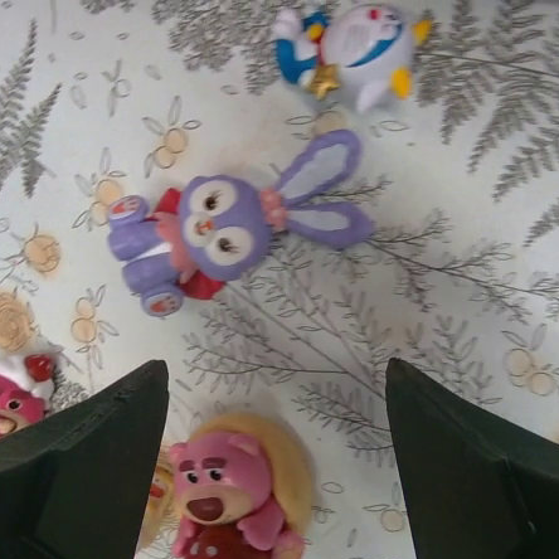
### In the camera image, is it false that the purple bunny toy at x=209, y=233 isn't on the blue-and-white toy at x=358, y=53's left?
Yes.

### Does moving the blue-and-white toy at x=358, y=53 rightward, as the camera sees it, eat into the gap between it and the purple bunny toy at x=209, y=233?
No.

